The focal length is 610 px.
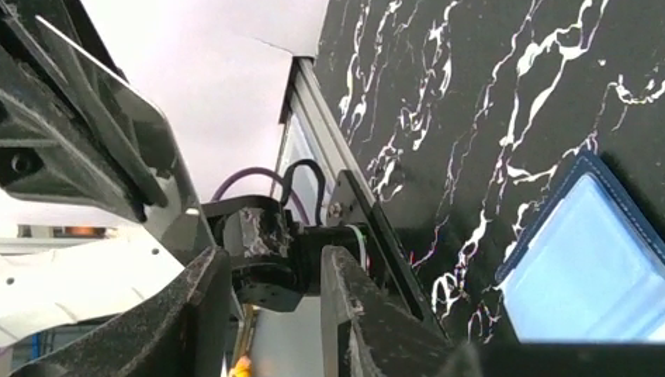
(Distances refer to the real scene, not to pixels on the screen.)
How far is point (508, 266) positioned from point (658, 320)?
4.32 inches

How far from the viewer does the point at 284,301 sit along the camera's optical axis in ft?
1.60

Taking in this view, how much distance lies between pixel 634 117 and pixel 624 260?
65 millimetres

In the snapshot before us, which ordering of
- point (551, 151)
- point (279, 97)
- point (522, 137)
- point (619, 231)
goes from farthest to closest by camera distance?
1. point (279, 97)
2. point (522, 137)
3. point (551, 151)
4. point (619, 231)

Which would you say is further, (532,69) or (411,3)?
(411,3)

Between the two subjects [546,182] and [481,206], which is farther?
[481,206]

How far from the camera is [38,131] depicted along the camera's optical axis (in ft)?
0.61

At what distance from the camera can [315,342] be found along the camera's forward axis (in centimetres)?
67.0

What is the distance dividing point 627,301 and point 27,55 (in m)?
0.25

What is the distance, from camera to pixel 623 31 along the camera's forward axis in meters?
0.29

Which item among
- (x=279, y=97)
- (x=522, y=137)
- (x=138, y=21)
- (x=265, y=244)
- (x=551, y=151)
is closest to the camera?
(x=551, y=151)

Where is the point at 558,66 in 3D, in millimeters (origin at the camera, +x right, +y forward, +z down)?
(119, 327, -64)

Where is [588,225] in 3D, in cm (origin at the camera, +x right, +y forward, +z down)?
(11.9, 29.0, 1.7)

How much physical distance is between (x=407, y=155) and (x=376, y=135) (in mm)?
66

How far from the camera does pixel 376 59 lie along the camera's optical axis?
0.55 metres

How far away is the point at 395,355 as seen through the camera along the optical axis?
0.08 m

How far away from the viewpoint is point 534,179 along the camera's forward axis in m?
0.34

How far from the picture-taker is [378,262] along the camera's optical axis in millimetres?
518

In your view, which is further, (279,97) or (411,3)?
(279,97)

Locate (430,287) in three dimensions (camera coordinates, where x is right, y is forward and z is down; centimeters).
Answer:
(7.0, 44.3, 7.1)

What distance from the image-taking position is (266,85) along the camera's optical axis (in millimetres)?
768

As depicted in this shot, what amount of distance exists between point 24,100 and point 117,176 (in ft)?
0.12

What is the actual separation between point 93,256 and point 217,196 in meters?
0.38
